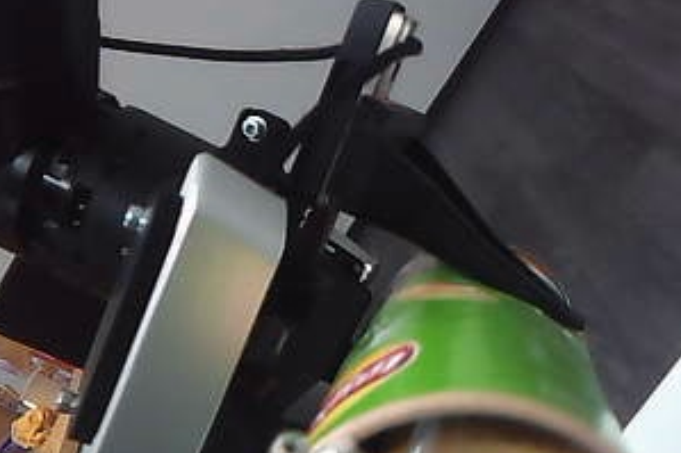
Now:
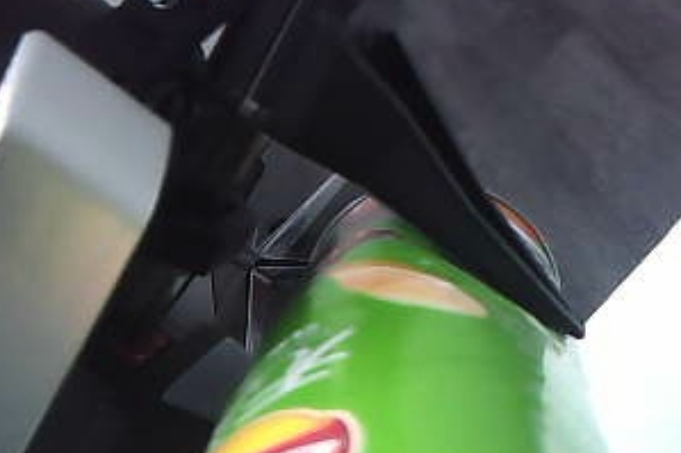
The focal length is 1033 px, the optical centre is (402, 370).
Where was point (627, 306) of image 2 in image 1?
out of view
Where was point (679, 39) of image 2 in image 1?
out of view
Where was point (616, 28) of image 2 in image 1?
out of view
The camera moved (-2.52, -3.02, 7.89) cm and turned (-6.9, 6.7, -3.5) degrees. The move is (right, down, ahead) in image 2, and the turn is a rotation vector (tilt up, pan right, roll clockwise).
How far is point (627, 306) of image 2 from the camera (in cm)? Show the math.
Same point in image 1: out of view, so can't triangulate
Depth by eye ≈ 55.8 cm
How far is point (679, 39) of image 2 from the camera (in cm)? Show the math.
Same point in image 1: out of view, so can't triangulate
Depth by eye ≈ 187.3 cm
